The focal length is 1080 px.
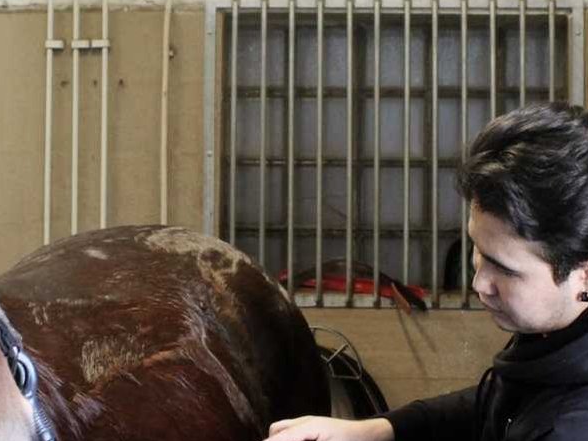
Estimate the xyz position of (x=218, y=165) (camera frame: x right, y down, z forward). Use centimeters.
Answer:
(-27, -19, 377)

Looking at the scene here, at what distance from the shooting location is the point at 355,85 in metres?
3.78

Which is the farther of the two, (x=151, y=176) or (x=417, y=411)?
(x=151, y=176)

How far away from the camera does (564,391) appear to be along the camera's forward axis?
129cm

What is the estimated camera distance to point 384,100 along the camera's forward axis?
3823 millimetres

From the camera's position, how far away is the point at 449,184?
150 inches

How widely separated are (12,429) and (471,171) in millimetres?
696

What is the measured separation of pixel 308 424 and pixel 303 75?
7.75 ft

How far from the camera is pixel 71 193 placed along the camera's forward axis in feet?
12.3

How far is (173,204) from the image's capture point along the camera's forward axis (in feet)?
12.4

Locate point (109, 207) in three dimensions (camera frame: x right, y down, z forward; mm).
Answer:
(-656, -44, 3786)

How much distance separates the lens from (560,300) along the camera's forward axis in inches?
51.9

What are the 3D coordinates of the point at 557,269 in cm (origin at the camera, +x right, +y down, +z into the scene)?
(31, 6, 129)

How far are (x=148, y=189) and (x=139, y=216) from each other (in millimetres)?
100

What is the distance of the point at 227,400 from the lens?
207 cm

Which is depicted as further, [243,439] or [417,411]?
[243,439]

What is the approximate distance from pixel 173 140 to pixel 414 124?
843 millimetres

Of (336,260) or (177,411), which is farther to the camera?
(336,260)

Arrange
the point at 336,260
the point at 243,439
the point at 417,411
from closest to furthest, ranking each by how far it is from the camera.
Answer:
the point at 417,411 → the point at 243,439 → the point at 336,260

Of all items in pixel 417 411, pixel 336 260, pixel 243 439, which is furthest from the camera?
pixel 336 260

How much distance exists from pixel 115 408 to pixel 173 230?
941 millimetres

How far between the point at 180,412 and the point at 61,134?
2.11m

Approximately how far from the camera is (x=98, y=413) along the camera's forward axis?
1680mm
